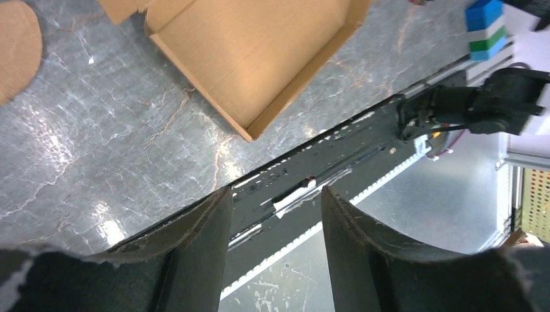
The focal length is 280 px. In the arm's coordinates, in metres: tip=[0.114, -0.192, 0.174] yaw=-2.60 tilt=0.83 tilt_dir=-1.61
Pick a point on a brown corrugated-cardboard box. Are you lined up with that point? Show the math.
Brown corrugated-cardboard box: pixel (249, 48)
Where the gripper would land, going straight down: (192, 145)
Offset right in the picture: about 0.066 m
Offset up in the picture: about 0.100 m
Picture right, in the arm's axes = (cos(yaw), sin(yaw)) = (cos(-2.60), sin(-2.60)) = (-0.857, -0.516)
Picture up, in the arm's axes = (-sin(yaw), cos(yaw)) = (0.516, -0.857)
Move = offset right * picture right + offset up * picture up = 0.066 * (-0.857, -0.516) + 0.100 * (0.516, -0.857) = (-0.005, -0.120) m
Target = tip + move = (0.114, -0.192) + (-0.005, -0.120) = (0.109, -0.312) m
Length of the move = sqrt((-0.005)^2 + (-0.120)^2) = 0.120 m
Lined up (within 0.02 m)? 0.120 >= 0.02, so no
